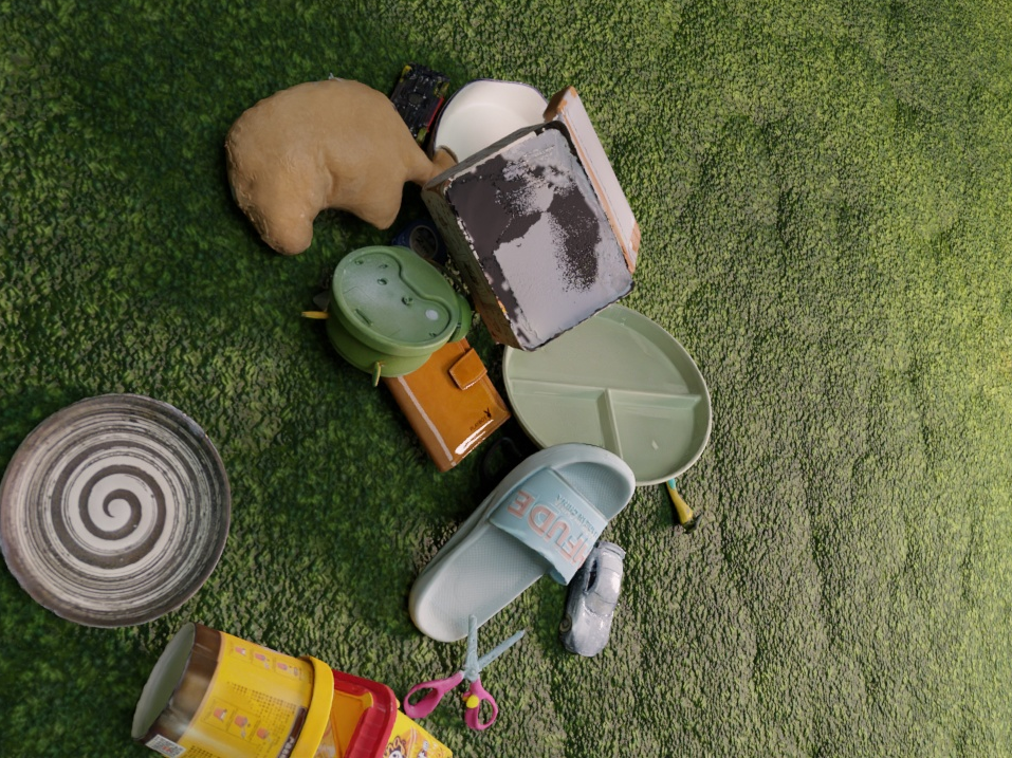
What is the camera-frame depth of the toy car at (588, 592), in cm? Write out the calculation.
Edges: (606, 540), (575, 654)
Real size across the view ≈ 12.3 cm
Size in the image = √((606 − 575)² + (654 − 540)²) = 118 px
Focal length ≈ 970 px
Depth = focal length × real size / size in the image = 970 × 12.3 / 118 = 101.1 cm
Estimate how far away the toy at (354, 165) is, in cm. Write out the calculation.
Edges: (256, 232), (390, 99)
Real size across the view ≈ 16.8 cm
Size in the image = √((390 − 256)² + (232 − 99)²) = 189 px
Depth = focal length × real size / size in the image = 970 × 16.8 / 189 = 86.2 cm
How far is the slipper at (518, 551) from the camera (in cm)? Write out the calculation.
Edges: (607, 450), (436, 640)
Real size across the view ≈ 23.4 cm
Size in the image = √((607 − 436)² + (640 − 450)²) = 256 px
Depth = focal length × real size / size in the image = 970 × 23.4 / 256 = 88.7 cm
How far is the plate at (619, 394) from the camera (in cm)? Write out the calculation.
Edges: (507, 394), (710, 394)
Real size across the view ≈ 20.9 cm
Size in the image = 710 − 507 = 203 px
Depth = focal length × real size / size in the image = 970 × 20.9 / 203 = 99.9 cm
